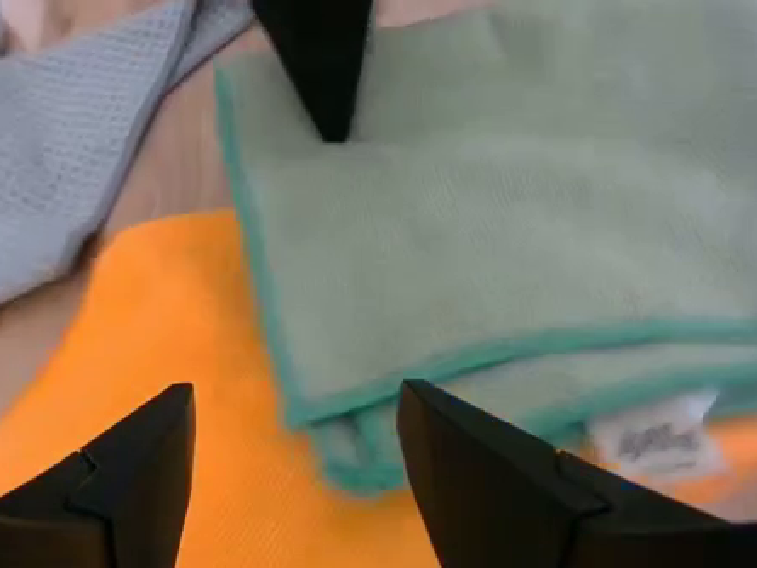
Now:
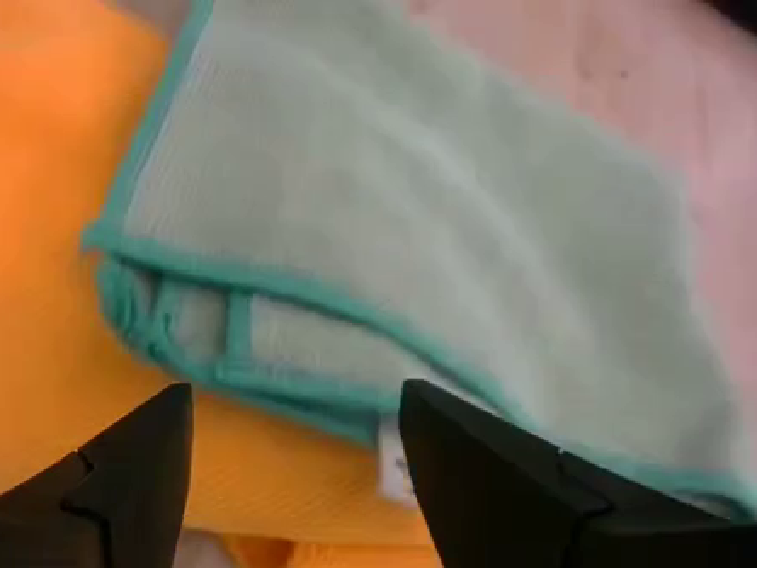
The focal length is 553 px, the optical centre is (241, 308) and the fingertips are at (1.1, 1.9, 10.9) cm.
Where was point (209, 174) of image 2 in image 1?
[329, 309]
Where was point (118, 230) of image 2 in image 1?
[302, 400]
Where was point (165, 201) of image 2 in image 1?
[317, 353]
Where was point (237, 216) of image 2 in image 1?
[368, 328]
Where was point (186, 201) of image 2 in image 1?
[328, 342]
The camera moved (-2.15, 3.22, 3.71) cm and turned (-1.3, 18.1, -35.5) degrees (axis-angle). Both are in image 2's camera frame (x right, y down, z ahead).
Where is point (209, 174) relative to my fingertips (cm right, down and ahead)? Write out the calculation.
Same point in image 1: (329, 309)
Lens distortion: small
With the camera's turn undone = (329, 309) rotated by (1.3, -18.1, 35.5) degrees = (151, 295)
Shift in y = 295 - 174 = 121 px
Pixels from centre = 295 - 308 = -13 px
Depth = (focal length * move down - pixels from centre * move ahead) / shift = (553 * 3.22 - (-13) * 3.71) / 121 = (1780.66 - (-48.23)) / 121 = 1828.89 / 121 = 15.1 cm
Right of the camera = (x - centre x) * depth / focal length = (209 - 241) * 15.1 / 553 = -0.9 cm
Down from the camera = (y - centre y) * depth / focal length = (174 - 308) * 15.1 / 553 = -3.7 cm
Offset = (right, down, depth) - fingertips = (-0.9, -3.7, 15.1) - (1.1, 1.9, 10.9) = (-2.0, -5.6, 4.2) cm
Would the fingertips close on that exact spot? no
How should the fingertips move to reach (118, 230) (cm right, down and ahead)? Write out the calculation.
Same point in image 1: (302, 400)
Lens distortion: small
With the camera's turn undone = (302, 400) rotated by (1.3, -18.1, 35.5) degrees = (73, 355)
Shift in y = 355 - 230 = 125 px
Pixels from centre = 355 - 308 = 47 px
Depth = (focal length * move down - pixels from centre * move ahead) / shift = (553 * 3.22 - 47 * 3.71) / 125 = (1780.66 - 174.37) / 125 = 1606.29 / 125 = 12.9 cm
Right of the camera = (x - centre x) * depth / focal length = (118 - 241) * 12.9 / 553 = -2.9 cm
Down from the camera = (y - centre y) * depth / focal length = (230 - 308) * 12.9 / 553 = -1.8 cm
Offset = (right, down, depth) - fingertips = (-2.9, -1.8, 12.9) - (1.1, 1.9, 10.9) = (-4.0, -3.7, 2.0) cm
Would the fingertips close on that exact spot? no
